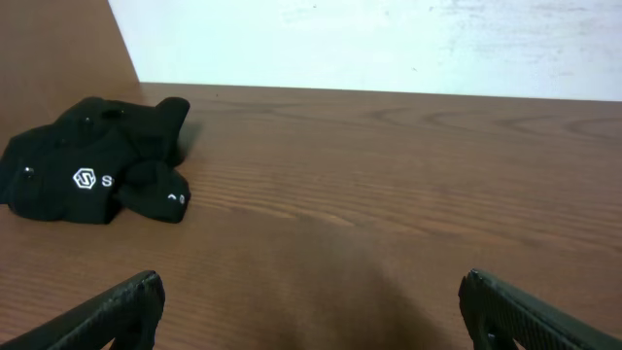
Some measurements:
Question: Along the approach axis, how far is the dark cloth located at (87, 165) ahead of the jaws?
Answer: 24.1 centimeters

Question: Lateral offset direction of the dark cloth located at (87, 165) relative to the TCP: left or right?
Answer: left

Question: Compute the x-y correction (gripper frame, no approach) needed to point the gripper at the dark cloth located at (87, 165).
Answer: left: 24.7 centimeters and down: 6.9 centimeters

